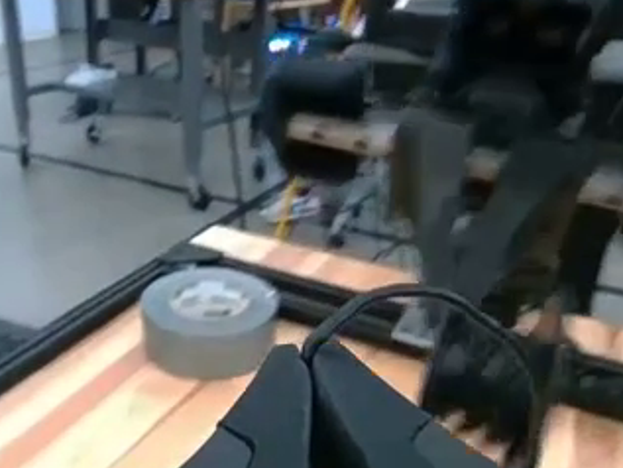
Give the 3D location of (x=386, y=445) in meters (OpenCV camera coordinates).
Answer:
(0.008, 0.023, 0.069)

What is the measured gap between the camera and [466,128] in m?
0.24

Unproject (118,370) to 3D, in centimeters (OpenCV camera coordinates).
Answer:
(-18.4, 13.0, 58.7)

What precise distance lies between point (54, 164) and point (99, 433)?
3.00 meters

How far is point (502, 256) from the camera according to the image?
0.740 feet

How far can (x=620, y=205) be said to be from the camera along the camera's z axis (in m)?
0.25

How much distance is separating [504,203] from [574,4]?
67 mm

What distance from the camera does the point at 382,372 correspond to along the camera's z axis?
0.62 m

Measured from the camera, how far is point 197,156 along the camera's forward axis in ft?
9.56

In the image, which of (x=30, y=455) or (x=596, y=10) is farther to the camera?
(x=30, y=455)

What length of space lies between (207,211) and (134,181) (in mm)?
510

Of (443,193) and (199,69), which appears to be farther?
(199,69)

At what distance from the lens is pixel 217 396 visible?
567 mm

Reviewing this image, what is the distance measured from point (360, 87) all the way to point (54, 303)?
199.2cm

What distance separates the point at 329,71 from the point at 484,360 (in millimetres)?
129

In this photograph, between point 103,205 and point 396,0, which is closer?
point 396,0

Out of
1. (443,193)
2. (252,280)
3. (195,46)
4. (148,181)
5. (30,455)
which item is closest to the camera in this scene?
(443,193)

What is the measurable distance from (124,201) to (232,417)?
2.92m

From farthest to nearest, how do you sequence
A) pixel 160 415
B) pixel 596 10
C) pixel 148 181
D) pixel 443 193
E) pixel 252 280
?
pixel 148 181
pixel 252 280
pixel 160 415
pixel 443 193
pixel 596 10

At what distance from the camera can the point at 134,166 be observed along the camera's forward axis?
10.773ft

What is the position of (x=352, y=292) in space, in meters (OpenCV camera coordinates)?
(0.044, 0.066, 0.728)

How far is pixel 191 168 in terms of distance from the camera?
2911mm

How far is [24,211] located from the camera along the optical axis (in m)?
2.66
